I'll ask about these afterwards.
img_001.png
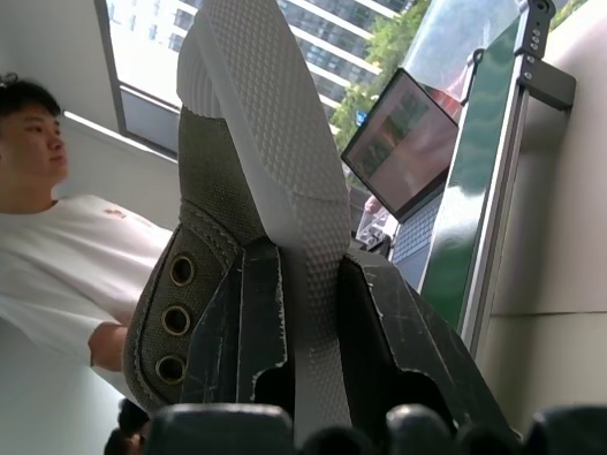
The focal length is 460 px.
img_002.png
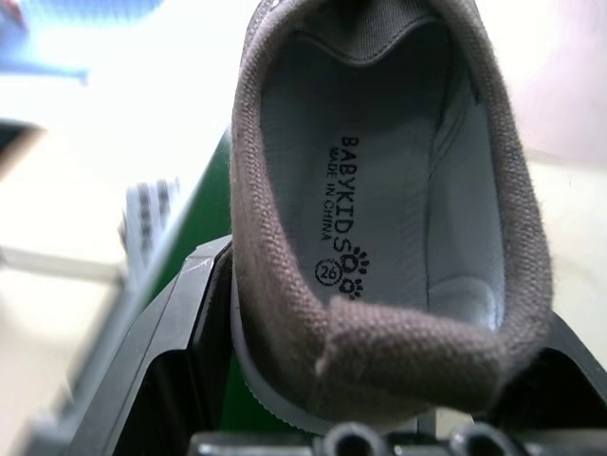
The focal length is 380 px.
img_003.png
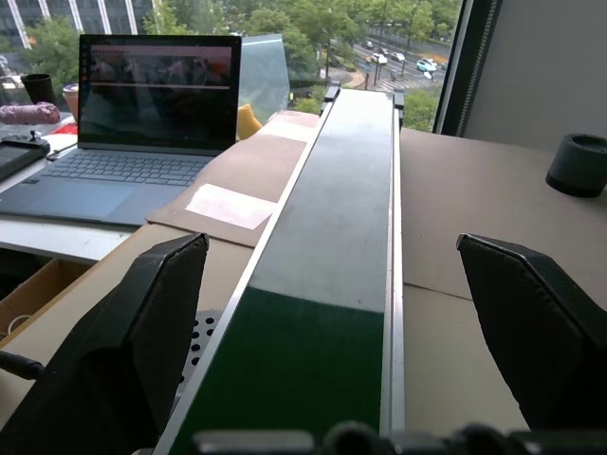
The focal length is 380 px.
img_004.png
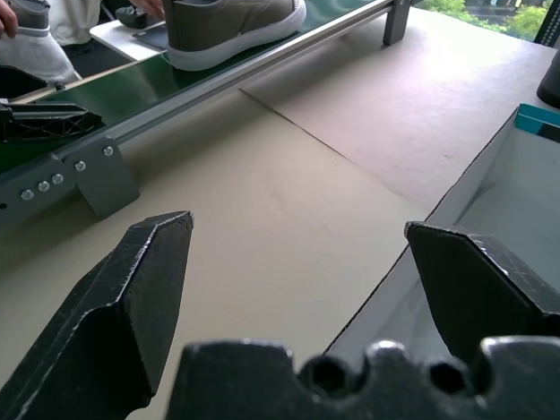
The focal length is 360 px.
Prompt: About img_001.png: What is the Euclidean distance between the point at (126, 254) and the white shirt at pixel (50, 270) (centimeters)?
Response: 14.7 centimetres.

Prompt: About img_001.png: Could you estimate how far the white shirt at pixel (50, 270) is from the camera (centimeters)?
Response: 84.1 centimetres.

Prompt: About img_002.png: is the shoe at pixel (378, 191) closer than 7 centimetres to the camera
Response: Nope.

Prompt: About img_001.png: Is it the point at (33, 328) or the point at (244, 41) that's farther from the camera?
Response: The point at (33, 328).

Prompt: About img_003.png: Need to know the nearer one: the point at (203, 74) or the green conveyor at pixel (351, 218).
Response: The green conveyor at pixel (351, 218).

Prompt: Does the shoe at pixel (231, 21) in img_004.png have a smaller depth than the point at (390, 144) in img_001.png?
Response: Yep.

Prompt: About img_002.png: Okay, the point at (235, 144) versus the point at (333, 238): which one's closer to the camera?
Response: The point at (235, 144).

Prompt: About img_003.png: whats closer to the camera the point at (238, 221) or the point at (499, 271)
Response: The point at (499, 271).

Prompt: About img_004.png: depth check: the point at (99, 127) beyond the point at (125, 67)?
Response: Nope.

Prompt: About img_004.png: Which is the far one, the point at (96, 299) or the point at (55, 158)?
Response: The point at (55, 158).

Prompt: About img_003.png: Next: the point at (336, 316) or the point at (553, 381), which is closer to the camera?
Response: The point at (553, 381).

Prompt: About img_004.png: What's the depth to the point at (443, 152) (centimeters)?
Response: 30.8 centimetres.

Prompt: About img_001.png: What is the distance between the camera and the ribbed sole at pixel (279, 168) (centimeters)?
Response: 8.6 centimetres.

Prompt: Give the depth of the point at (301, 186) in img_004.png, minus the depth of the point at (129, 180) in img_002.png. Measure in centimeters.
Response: 5.8 centimetres.

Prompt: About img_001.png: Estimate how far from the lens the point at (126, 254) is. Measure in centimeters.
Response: 91.5 centimetres.

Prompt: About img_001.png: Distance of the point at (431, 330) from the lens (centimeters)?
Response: 7.0 centimetres.

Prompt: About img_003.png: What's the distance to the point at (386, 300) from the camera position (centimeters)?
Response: 17.0 centimetres.

